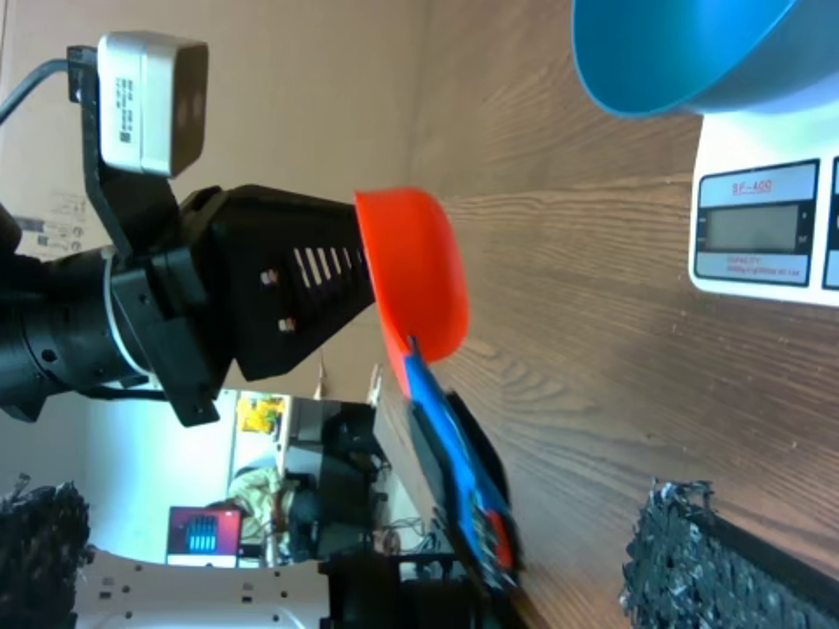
alignment move for the blue bowl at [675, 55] in cm? Round it. Spell it out.
Answer: Right sixteen centimetres / up seven centimetres
need to line the fingers up with the white scale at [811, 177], which way, left or right?
Answer: Right
What advance is still needed to bring the fingertips level with the blue bowl in cm? Round it. Spell it out.
Answer: Twenty-four centimetres
What's the distance from my viewpoint to the white scale in cm? Round it. Spell it out.
Answer: Twenty-five centimetres
wrist cam says up or down from the gripper's centerline for the white scale?
Answer: Up
